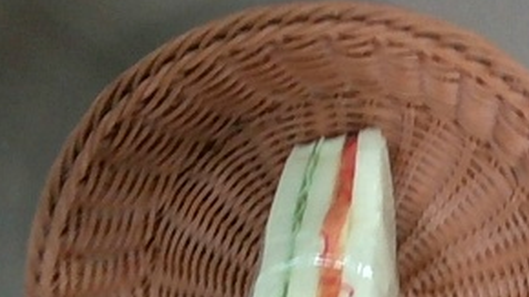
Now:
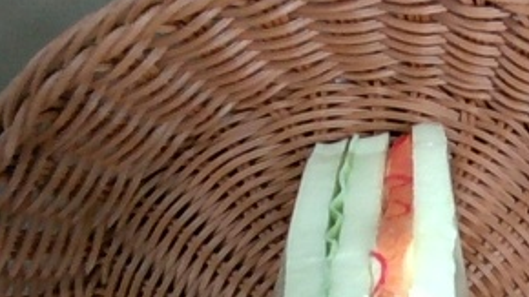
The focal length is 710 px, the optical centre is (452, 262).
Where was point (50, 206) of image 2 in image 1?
[115, 199]
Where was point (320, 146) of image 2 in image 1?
[296, 148]
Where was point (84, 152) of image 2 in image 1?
[135, 160]
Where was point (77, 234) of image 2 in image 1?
[136, 216]
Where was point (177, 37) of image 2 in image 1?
[188, 80]
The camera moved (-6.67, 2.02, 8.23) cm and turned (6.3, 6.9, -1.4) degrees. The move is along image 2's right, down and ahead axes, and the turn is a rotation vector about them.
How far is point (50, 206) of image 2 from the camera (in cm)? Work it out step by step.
Match in image 1: (115, 199)
Lens distortion: small
Without the rotation = (115, 199) rotated by (-6.3, -6.9, 1.4) degrees = (6, 266)
Parallax in y = 266 − 206 = 60 px
Pixels from centre = 266 − 262 = 4 px
Depth = (focal length × move down − pixels from centre × move ahead) / parallax = (710 × 2.02 − 4 × 8.23) / 60 = (1434.2 − 32.92) / 60 = 1401.28 / 60 = 23.4 cm
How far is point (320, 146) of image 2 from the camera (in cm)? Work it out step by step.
Match in image 1: (296, 148)
Lens distortion: small
Without the rotation = (296, 148) rotated by (-6.3, -6.9, 1.4) degrees = (208, 220)
Parallax in x = 208 − 320 = -112 px
Pixels from centre = 208 − 452 = -244 px
Depth = (focal length × move right − pixels from centre × move ahead) / parallax = (710 × (-6.67) − (-244) × 8.23) / (-112) = (-4735.7 − (-2008.12)) / (-112) = -2727.58 / (-112) = 24.4 cm
